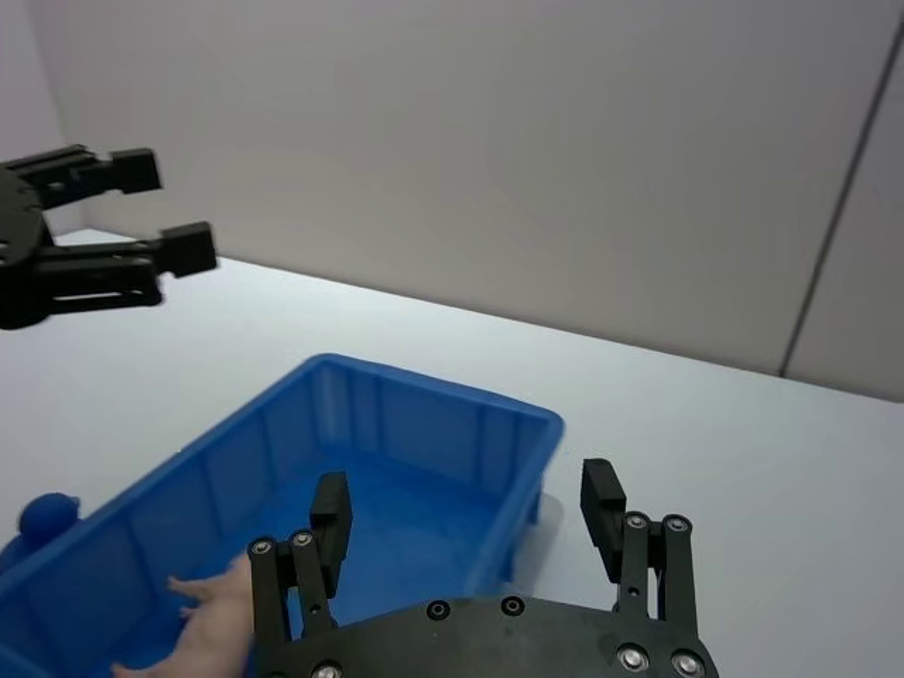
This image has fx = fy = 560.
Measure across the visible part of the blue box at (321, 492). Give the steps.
Physical size ≈ 24.9 cm
Opposite edges: (34, 555), (557, 441)
Size in the image = √((557 − 34)² + (555 − 441)²) = 535 px
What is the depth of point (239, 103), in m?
0.641
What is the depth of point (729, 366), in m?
0.528
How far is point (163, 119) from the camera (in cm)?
70.4
